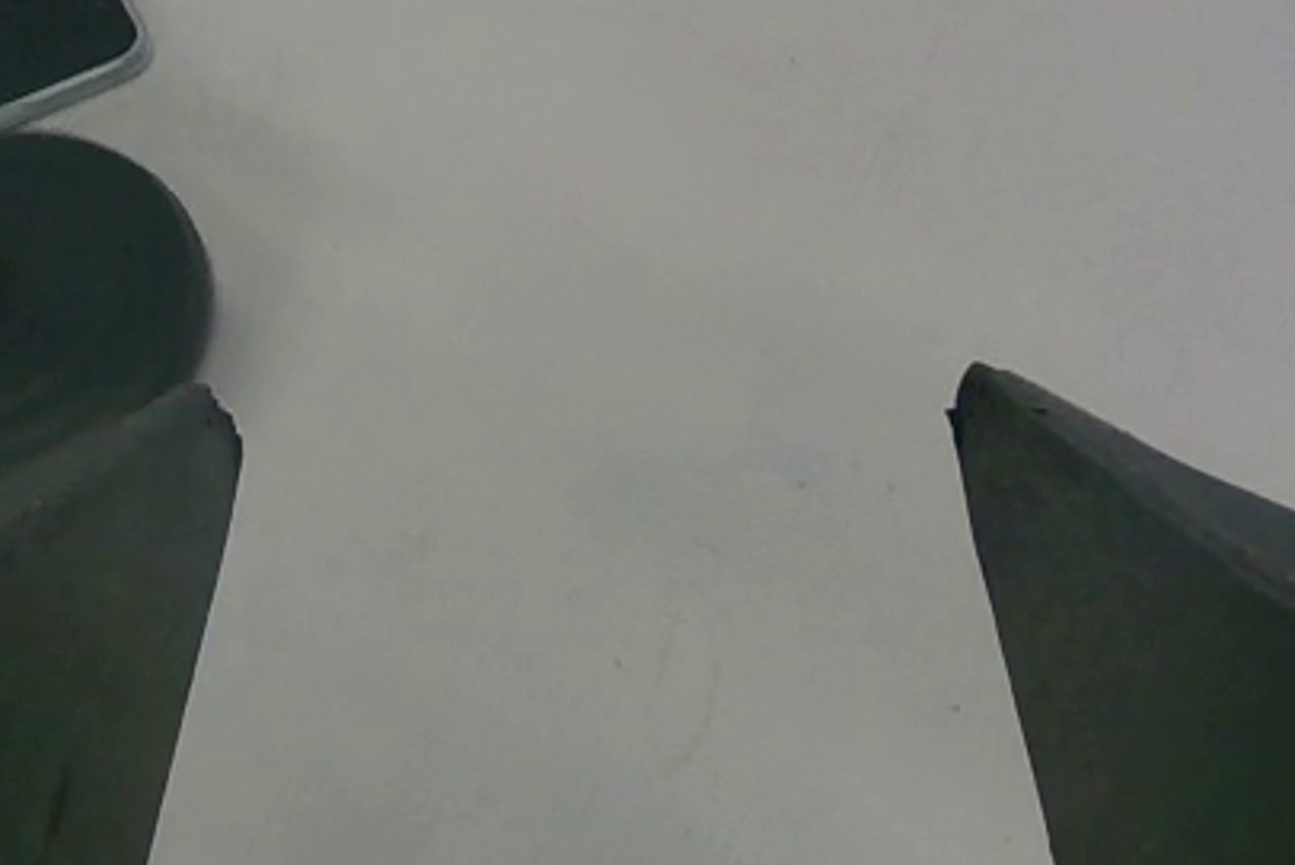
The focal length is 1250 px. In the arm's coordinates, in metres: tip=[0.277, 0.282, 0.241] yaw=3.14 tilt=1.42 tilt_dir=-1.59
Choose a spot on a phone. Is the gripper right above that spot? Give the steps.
Phone: at (11, 33)
Spot straight below the gripper: (541, 740)
Offset right in the image ≈ -0.190 m
Offset up in the image ≈ 0.229 m
Image right, in the arm's axes = (cos(yaw), sin(yaw)) = (cos(3.14), sin(3.14)) = (-1.000, 0.002)
Image up, in the arm's axes = (-sin(yaw), cos(yaw)) = (-0.002, -1.000)
Move = offset right × image right + offset up × image up = -0.190 × (-1.000, 0.002) + 0.229 × (-0.002, -1.000) = (0.190, -0.229) m
New position = tip + move = (0.277, 0.282) + (0.190, -0.229) = (0.467, 0.053) m
Length of the move = √(0.190² + (-0.229)²) = 0.298 m
Lined up (within 0.02 m)? 0.298 ≥ 0.02, so no
